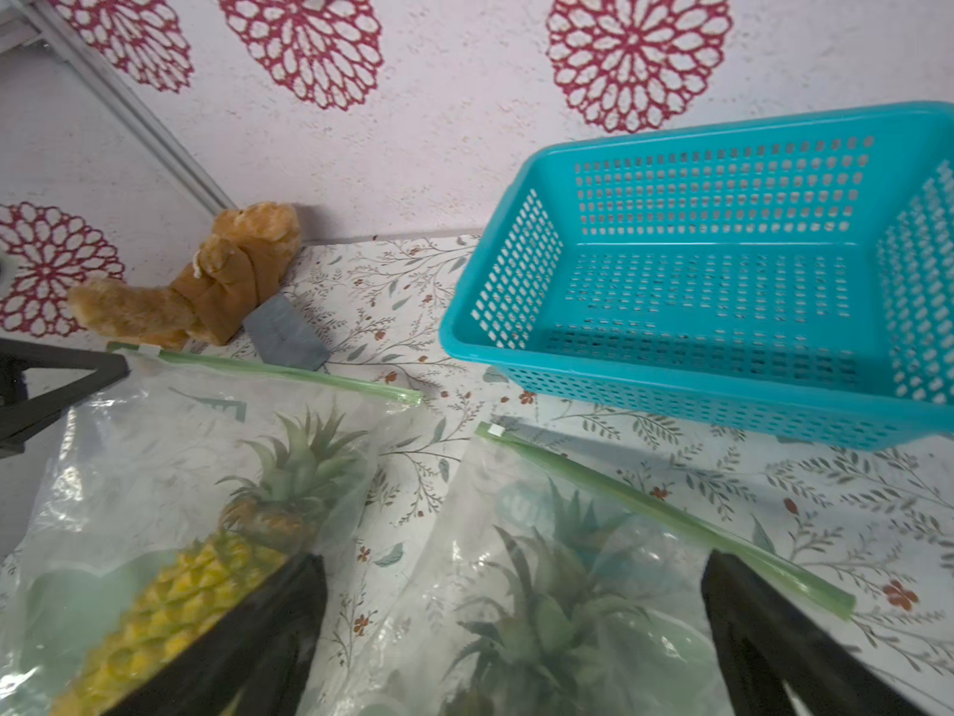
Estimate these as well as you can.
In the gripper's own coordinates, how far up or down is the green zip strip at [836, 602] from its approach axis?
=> 9.2 centimeters down
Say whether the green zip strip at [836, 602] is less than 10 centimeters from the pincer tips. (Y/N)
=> N
